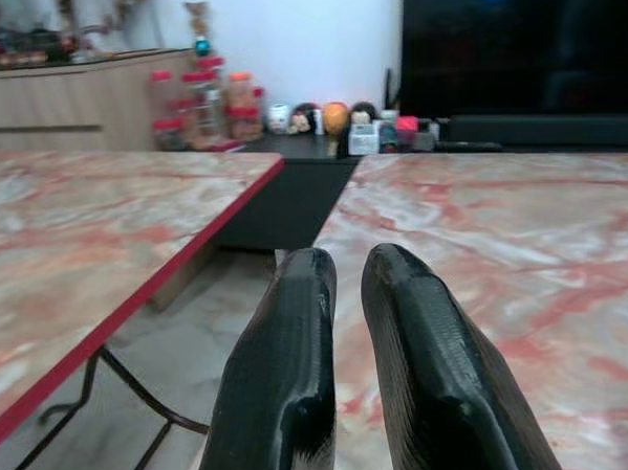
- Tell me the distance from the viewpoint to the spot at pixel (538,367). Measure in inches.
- Roughly 11 inches.
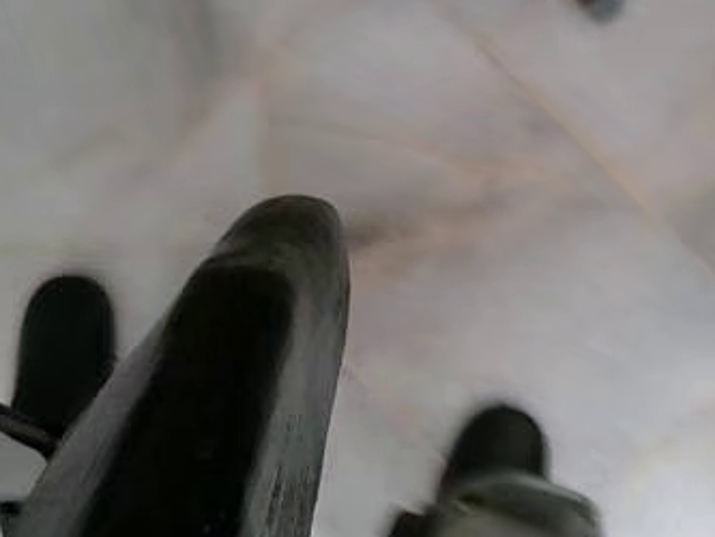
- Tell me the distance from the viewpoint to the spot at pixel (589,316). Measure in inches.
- Roughly 25 inches.
